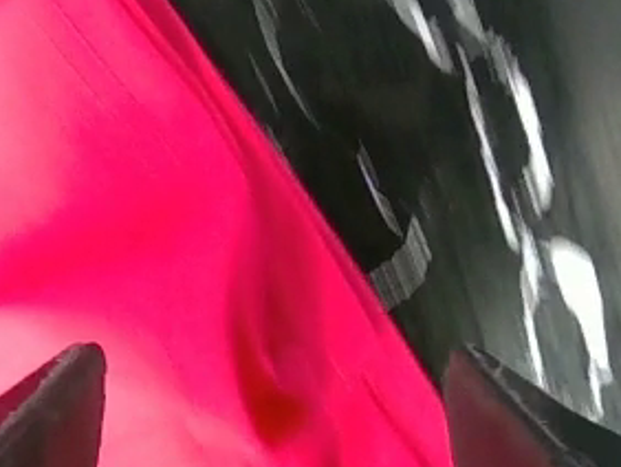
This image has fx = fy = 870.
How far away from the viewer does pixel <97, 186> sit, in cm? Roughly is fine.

21 centimetres.

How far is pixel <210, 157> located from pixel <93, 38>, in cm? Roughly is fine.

4 centimetres.

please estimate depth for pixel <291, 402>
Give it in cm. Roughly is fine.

22 centimetres.

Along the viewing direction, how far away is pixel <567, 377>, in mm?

218 millimetres.

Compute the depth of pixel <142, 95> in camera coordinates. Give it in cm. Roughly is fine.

20 centimetres.

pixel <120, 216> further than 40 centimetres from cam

No.

